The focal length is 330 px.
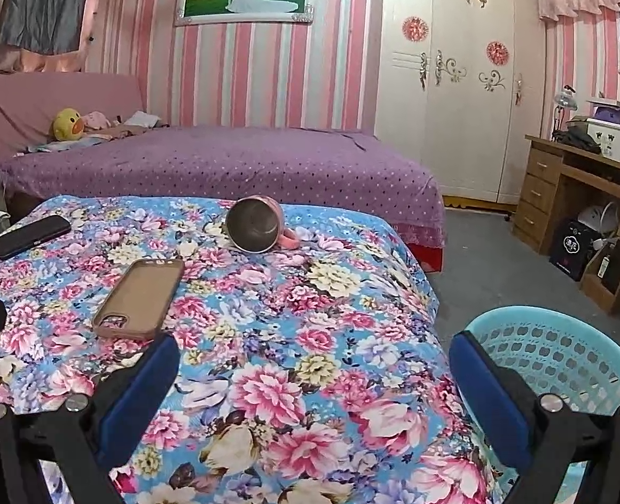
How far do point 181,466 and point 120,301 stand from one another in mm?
209

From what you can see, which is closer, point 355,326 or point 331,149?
point 355,326

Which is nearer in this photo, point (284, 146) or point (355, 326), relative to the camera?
point (355, 326)

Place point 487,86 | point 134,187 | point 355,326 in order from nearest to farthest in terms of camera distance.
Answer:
point 355,326 → point 134,187 → point 487,86

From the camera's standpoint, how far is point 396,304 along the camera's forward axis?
35.1 centimetres

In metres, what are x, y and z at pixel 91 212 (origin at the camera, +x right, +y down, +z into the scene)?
(-0.426, -0.072, 0.535)

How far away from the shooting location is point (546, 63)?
6.645ft

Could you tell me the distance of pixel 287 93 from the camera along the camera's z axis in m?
2.788

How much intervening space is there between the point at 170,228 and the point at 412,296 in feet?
1.249

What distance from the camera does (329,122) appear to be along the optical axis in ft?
9.521

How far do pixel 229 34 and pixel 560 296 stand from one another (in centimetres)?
327.6

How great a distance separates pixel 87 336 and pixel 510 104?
3.038 meters

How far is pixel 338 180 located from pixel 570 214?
166.3cm

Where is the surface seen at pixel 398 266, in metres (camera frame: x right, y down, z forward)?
(0.124, 0.021, 0.451)

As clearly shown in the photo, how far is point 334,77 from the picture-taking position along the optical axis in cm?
272.5

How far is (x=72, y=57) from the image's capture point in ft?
5.261

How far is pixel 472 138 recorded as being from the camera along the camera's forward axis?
2.347m

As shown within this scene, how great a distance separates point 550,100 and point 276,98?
8.375ft

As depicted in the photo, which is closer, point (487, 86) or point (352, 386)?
point (352, 386)

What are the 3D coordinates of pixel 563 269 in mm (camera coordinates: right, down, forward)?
(1543, 127, 1568)

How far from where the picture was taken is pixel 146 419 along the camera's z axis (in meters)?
0.080

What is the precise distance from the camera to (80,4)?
4.443 ft

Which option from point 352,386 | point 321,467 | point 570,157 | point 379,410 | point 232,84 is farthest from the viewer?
point 232,84
